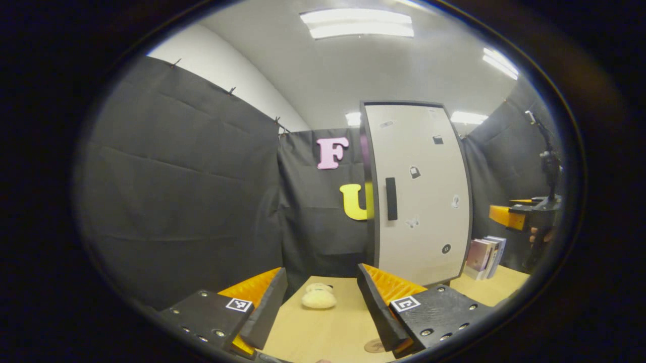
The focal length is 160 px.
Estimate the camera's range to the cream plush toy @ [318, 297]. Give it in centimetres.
55.7 centimetres

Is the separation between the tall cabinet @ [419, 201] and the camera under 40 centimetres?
No

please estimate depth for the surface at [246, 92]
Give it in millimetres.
1722 millimetres

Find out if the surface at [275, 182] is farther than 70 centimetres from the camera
Yes

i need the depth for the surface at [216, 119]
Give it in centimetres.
91.1 centimetres

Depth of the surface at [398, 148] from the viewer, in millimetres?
595 millimetres

